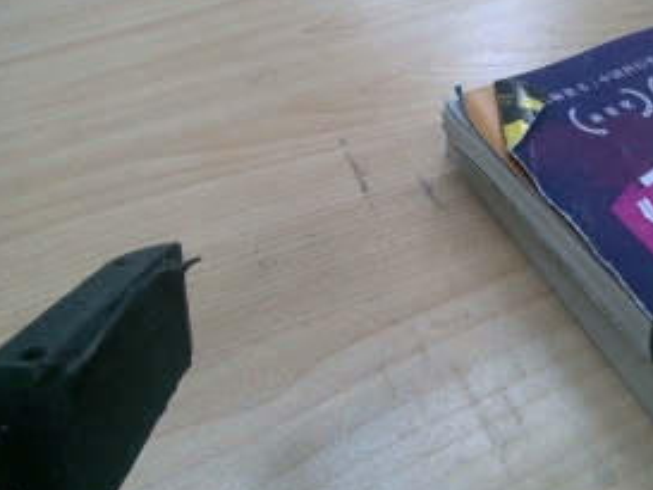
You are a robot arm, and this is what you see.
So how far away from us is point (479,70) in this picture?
That's 220mm.
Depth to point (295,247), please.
That's 177mm.
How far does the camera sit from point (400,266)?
That's 167mm.
